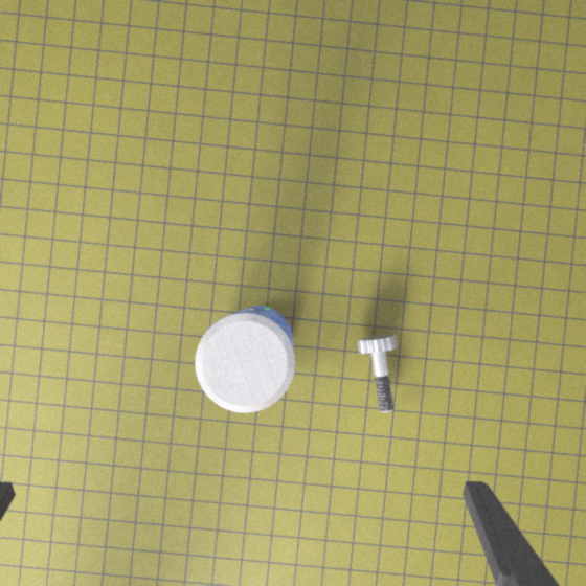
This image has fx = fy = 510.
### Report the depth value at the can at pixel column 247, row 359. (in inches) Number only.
10.6

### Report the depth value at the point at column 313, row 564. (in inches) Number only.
15.9

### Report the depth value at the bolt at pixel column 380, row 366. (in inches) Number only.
15.1

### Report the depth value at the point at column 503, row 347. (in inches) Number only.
16.0

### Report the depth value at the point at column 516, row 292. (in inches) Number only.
16.0

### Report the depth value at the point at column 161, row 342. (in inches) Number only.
15.9

